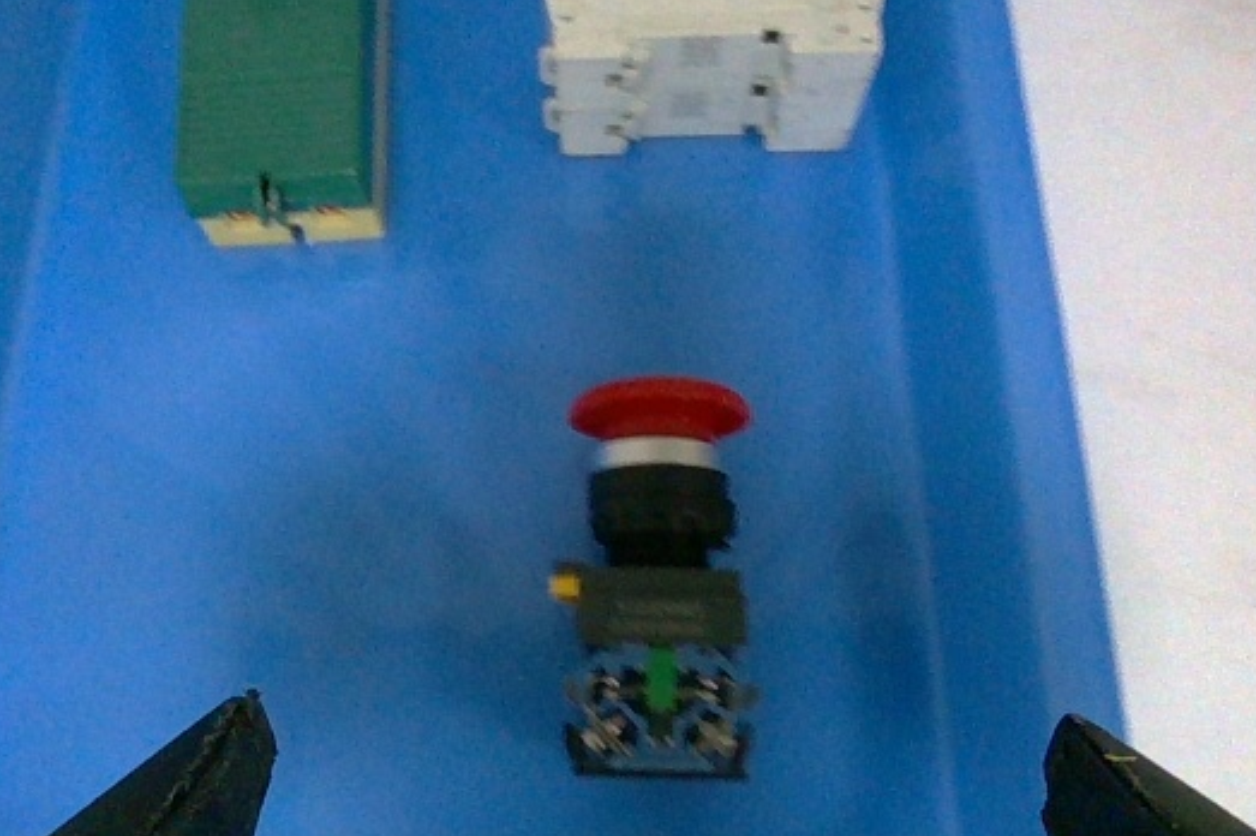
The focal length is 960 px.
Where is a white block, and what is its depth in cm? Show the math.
Pixel: (714, 25)
Edge pixels: (551, 34), (880, 34)
Apparent span = 880 - 551 = 329 px
Actual span ~ 7.1 cm
Distance = focal length * actual span / apparent span = 960 * 7.1 / 329 = 20.7 cm
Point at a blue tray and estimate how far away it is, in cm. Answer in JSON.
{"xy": [75, 633], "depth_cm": 21.2}
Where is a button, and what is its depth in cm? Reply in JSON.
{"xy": [659, 575], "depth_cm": 17.7}
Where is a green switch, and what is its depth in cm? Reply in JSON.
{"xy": [289, 94], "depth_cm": 21.3}
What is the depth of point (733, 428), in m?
0.195
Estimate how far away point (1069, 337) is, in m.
0.224
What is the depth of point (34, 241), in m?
0.237
